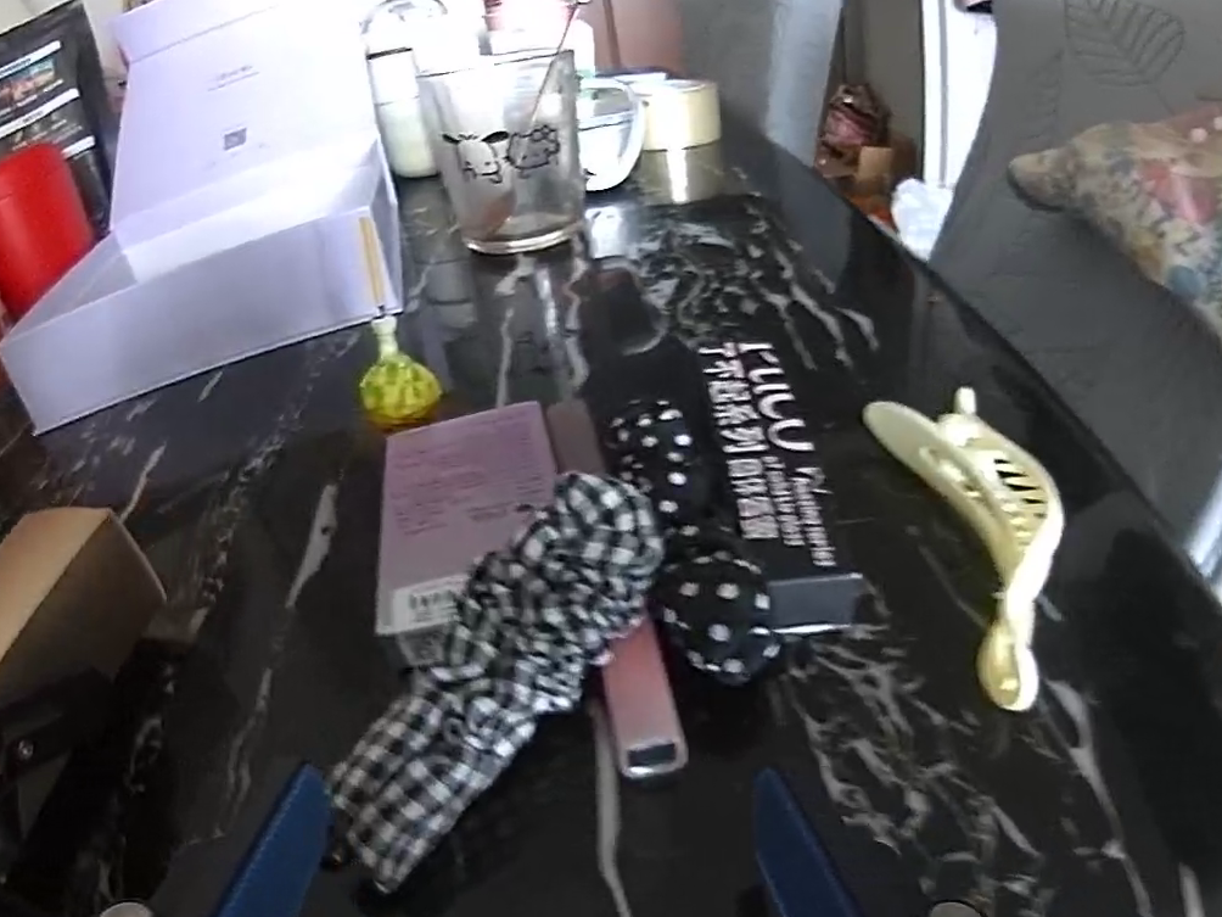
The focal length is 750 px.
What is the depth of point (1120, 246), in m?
0.26
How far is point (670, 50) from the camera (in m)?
3.22
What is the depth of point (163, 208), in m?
0.47
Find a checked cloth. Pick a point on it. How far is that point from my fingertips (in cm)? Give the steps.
Where the fingertips would meet: at (546, 772), depth ≈ 12.9 cm
Checked cloth: at (506, 637), depth ≈ 14.7 cm
Forward = object depth - fingertip depth = 14.7 - 12.9 = 1.8 cm
Right of the fingertips ≈ -0.8 cm
Down from the fingertips ≈ -2.2 cm
Straight-line distance = √(forward² + right² + down²) = √(1.8² + (-0.8)² + (-2.2)²) = 3.0 cm
